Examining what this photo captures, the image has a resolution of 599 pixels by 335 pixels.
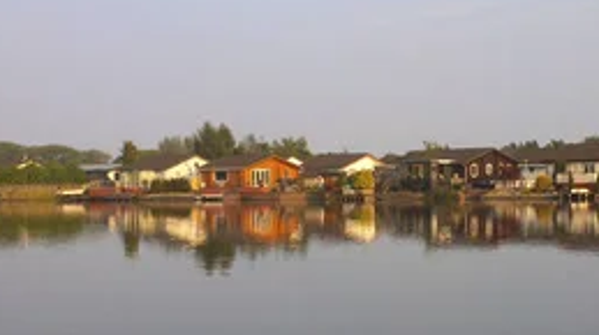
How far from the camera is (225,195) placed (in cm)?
7766

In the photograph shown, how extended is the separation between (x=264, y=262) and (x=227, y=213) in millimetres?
29530

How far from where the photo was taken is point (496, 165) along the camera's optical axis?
75125mm

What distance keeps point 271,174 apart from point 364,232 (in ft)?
138

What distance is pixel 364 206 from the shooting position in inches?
2510

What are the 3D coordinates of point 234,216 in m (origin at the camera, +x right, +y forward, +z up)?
(-3.23, 52.19, -2.47)

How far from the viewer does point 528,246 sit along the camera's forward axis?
2953cm

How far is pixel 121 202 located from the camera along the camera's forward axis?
78183mm

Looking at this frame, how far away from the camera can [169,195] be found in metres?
77.2

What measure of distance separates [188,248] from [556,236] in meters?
12.0

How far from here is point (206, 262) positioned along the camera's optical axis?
26.0m

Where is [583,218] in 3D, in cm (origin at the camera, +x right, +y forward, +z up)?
(1265, 4480, -224)

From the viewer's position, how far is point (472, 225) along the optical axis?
40820 millimetres

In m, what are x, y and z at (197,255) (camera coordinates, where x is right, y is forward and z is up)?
(-2.75, 28.18, -2.41)

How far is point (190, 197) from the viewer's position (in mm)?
75512
